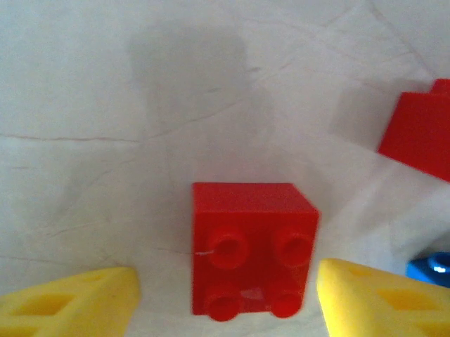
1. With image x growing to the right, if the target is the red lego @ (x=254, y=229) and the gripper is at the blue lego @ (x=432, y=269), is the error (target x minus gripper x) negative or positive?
negative
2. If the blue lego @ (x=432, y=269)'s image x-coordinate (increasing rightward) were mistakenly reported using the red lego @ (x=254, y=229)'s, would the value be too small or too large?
too small
